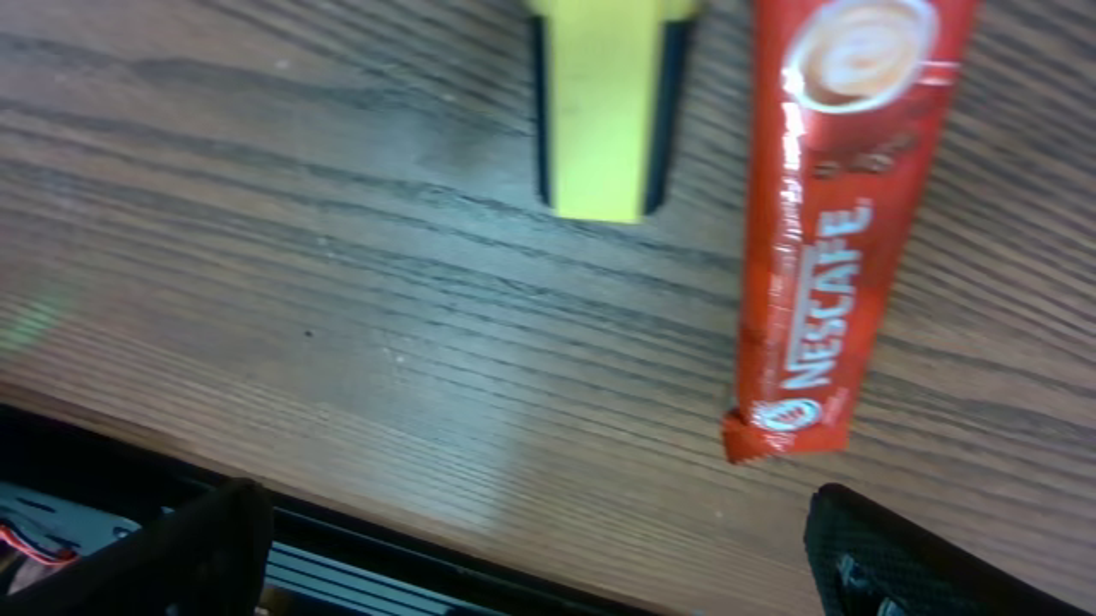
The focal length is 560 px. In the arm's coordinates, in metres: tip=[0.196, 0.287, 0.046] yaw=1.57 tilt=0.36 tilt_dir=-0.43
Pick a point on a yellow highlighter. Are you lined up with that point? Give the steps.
Yellow highlighter: pixel (610, 43)
Going straight down, the gripper lands at: (578, 298)
Error right in the image ~ 0.004 m
Error up in the image ~ 0.064 m
Image right, in the arm's axes = (cos(yaw), sin(yaw)) = (cos(1.57), sin(1.57)) = (0.001, 1.000)
Image up, in the arm's axes = (-sin(yaw), cos(yaw)) = (-1.000, 0.001)
Move = error right * image right + error up * image up = 0.004 * (0.001, 1.000) + 0.064 * (-1.000, 0.001) = (-0.064, 0.004) m
New position = tip + move = (0.196, 0.287) + (-0.064, 0.004) = (0.132, 0.291) m
Distance to move = sqrt((-0.064)**2 + 0.004**2) = 0.064 m
Lined up (within 0.02 m)? 0.064 >= 0.02, so no
